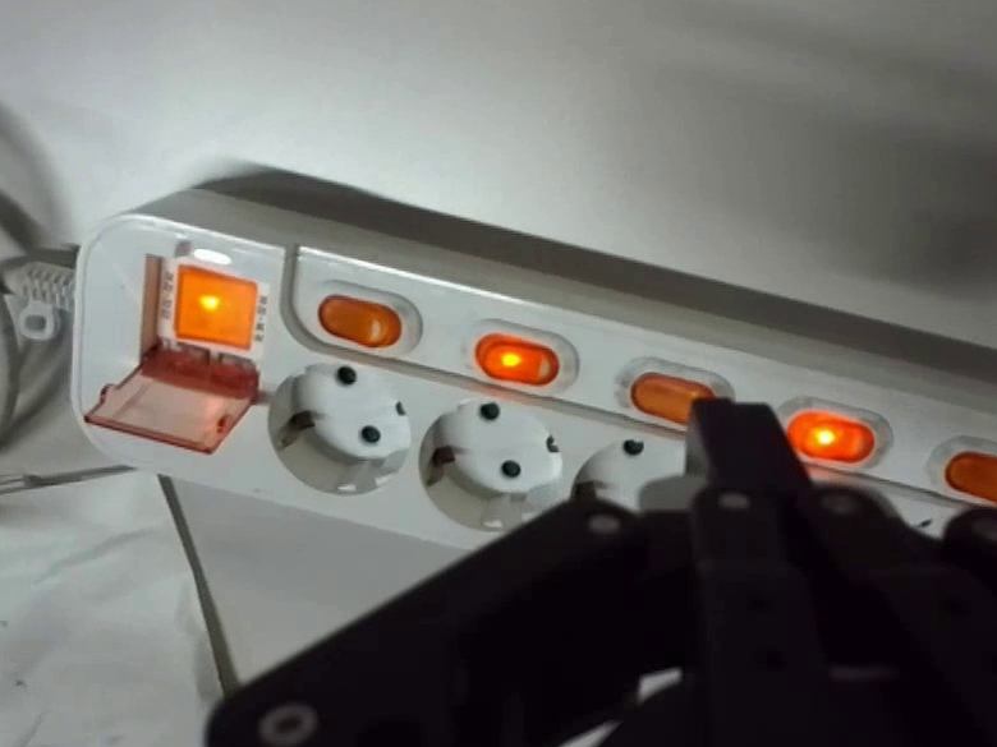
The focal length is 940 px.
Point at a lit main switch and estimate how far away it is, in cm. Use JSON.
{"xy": [214, 307], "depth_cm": 25.0}
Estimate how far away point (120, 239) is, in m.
0.241
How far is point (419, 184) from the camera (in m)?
0.268
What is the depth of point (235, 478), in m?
0.261
